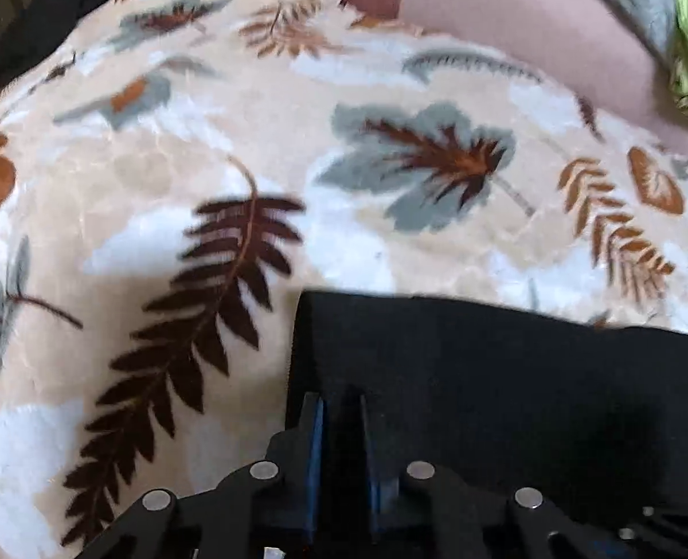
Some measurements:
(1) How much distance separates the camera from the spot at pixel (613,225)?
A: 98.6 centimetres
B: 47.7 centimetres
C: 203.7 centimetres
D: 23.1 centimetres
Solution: D
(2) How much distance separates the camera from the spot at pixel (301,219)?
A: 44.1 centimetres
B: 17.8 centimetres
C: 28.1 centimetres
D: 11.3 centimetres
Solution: B
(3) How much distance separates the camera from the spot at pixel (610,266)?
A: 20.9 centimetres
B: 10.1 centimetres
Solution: A
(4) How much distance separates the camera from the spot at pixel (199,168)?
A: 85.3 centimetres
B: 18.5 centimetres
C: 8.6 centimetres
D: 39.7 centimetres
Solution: B
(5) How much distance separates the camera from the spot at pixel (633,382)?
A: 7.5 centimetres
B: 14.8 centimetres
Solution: B
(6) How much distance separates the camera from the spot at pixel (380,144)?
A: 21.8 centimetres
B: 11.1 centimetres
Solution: A
